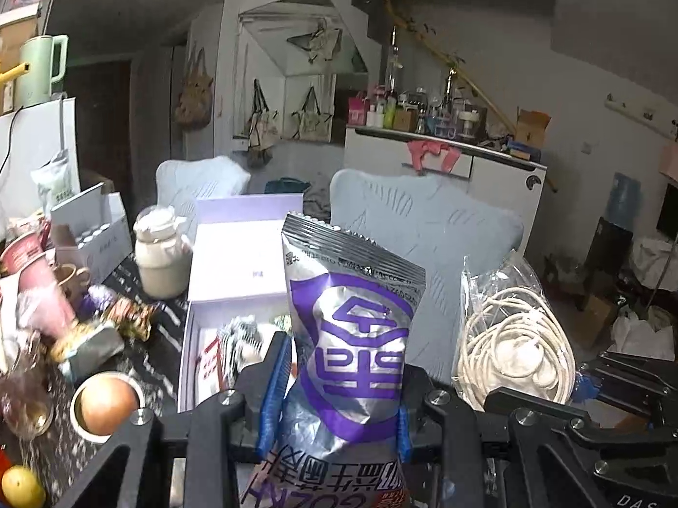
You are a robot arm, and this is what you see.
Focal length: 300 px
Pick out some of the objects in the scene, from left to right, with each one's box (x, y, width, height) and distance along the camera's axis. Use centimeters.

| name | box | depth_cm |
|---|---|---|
| brown round fruit | [79, 375, 59, 60] | 21.2 |
| white lidded jar | [133, 205, 59, 94] | 44.9 |
| light blue chair | [156, 156, 95, 87] | 76.1 |
| white purple cardboard box | [178, 194, 125, 217] | 47.6 |
| tote bag | [246, 79, 34, 89] | 198.2 |
| light blue chair | [330, 169, 193, 214] | 62.2 |
| coiled white cable | [457, 287, 118, 123] | 12.8 |

